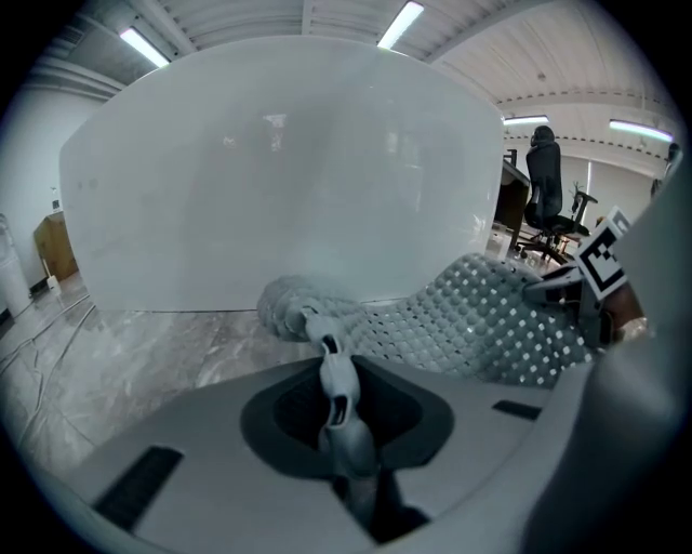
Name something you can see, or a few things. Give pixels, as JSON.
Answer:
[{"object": "mat", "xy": [476, 325]}]

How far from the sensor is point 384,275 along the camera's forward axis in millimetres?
376

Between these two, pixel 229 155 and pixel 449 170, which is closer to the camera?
pixel 229 155

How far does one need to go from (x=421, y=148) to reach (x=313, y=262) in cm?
33.4

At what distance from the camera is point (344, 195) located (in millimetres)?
285

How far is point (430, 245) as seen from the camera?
0.37 metres

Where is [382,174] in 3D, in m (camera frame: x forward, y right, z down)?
(0.280, 0.073, -0.198)

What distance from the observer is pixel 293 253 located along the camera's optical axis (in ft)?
1.04

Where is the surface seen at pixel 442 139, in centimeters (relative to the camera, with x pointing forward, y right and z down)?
(27.1, 22.4, -31.6)

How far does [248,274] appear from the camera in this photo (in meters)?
0.32

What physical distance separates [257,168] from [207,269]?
0.784ft

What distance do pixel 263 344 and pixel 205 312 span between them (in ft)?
0.67

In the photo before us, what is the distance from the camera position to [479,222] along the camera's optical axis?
38.2 cm

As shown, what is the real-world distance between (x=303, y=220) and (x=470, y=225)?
0.44 metres

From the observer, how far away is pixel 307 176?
0.26 m

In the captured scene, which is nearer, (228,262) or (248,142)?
(248,142)

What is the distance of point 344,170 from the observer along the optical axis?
26.5 cm

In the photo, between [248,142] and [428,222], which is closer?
[248,142]
